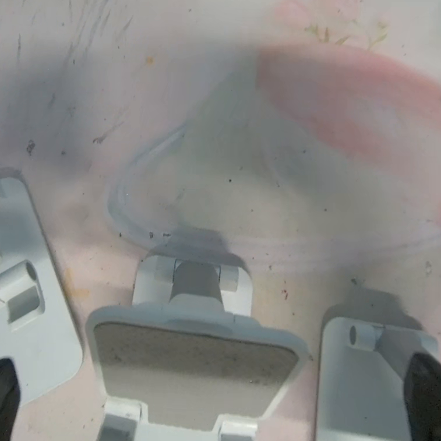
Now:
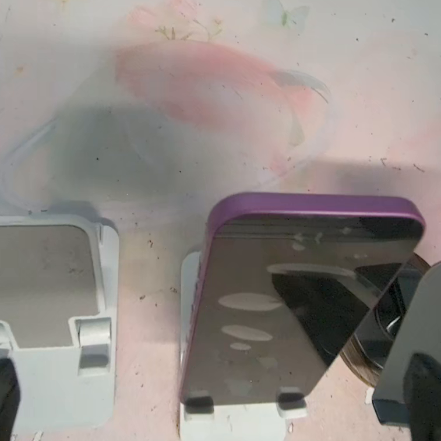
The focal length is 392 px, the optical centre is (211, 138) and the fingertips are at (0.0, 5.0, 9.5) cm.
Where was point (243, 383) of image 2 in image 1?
out of view
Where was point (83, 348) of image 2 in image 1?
[223, 437]
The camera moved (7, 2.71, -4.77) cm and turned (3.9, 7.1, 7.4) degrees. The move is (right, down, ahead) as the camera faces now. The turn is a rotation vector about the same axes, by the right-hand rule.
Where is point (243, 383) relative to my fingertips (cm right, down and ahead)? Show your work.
Same point in image 1: out of view, so can't triangulate
Depth by eye ≈ 18.7 cm
Right of the camera ≈ 1.5 cm
Down from the camera ≈ 10.9 cm
From the fingertips = (right, down, depth) − fingertips = (1.5, 10.9, 18.7) − (0.0, 5.0, 9.5) = (1.5, 5.9, 9.2) cm
Between the fingers? no
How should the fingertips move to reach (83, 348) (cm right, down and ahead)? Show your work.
Same point in image 1: (223, 437)
Lens distortion: small
Without the rotation = (223, 437) rotated by (-3.9, -7.1, -7.4) degrees = (216, 480)
Shift in x = 216 − 83 = 133 px
Pixels from centre = 216 − 211 = 5 px
Depth = (focal length × move right − pixels from centre × move ahead) ÷ shift = (392 × 7 − 5 × (-4.77)) ÷ 133 = (2744 − (-23.85)) ÷ 133 = 2767.85 ÷ 133 = 20.8 cm
Right of the camera ≈ -6.8 cm
Down from the camera ≈ 10.4 cm
From the fingertips = (right, down, depth) − fingertips = (-6.8, 10.4, 20.8) − (0.0, 5.0, 9.5) = (-6.8, 5.4, 11.3) cm
Between the fingers? no
